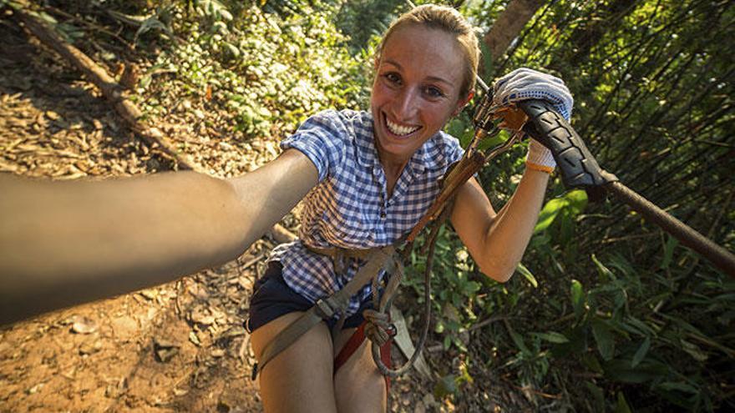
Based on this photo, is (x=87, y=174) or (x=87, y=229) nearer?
(x=87, y=229)

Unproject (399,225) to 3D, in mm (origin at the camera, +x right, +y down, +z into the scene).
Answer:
(147, 88, 1659)

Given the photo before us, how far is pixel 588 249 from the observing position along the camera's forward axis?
3299 millimetres

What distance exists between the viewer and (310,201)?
5.44 feet

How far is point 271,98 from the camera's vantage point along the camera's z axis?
4070 millimetres

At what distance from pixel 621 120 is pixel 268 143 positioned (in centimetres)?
337

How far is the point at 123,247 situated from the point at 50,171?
2.84 metres

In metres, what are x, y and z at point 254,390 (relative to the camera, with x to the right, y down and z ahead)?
(-0.66, 1.07, 2.11)

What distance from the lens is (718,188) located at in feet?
9.12

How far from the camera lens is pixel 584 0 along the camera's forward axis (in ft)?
12.1

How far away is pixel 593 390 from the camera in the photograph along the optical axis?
270 centimetres

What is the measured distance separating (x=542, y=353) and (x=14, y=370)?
3.22m

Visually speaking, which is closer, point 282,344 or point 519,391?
point 282,344

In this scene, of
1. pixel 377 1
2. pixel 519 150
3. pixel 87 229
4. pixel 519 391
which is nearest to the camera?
pixel 87 229

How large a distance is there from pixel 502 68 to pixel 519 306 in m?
2.30

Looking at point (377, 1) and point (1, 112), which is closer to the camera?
point (1, 112)

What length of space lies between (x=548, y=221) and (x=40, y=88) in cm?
429

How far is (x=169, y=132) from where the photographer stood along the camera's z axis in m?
3.24

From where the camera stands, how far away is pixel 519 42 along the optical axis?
3.88 m

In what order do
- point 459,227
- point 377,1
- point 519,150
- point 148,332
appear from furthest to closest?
point 377,1
point 519,150
point 148,332
point 459,227

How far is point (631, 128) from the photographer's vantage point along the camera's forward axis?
3.36 meters

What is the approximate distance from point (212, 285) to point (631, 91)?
4.37 meters

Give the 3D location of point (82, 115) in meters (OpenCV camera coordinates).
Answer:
(-2.43, -0.78, 3.10)
